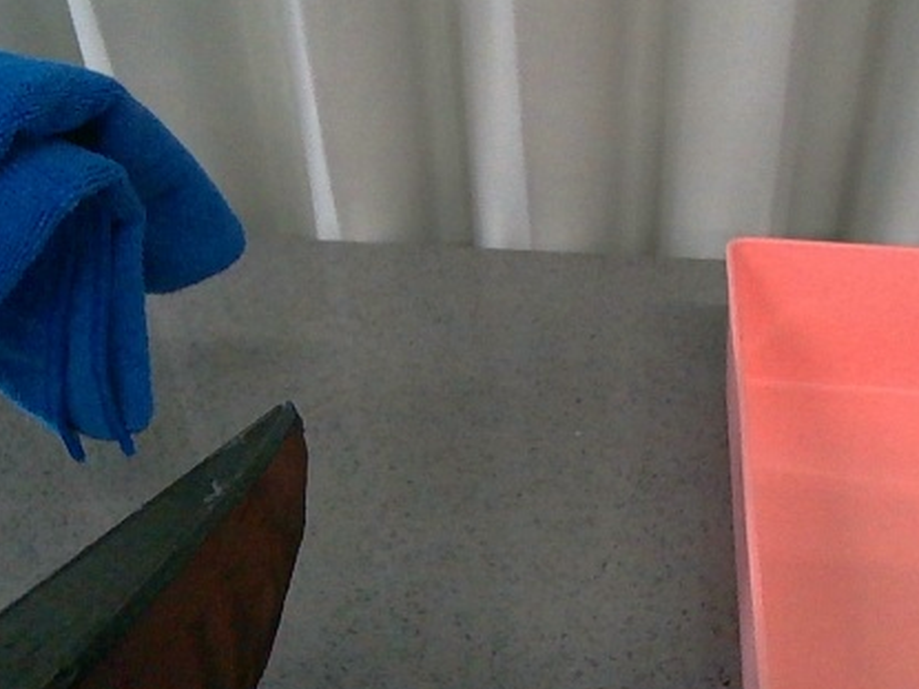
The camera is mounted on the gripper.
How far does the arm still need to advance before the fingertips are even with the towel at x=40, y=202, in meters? 0.16
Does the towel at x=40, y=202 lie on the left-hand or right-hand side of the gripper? left
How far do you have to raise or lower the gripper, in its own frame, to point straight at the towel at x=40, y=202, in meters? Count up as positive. -0.05
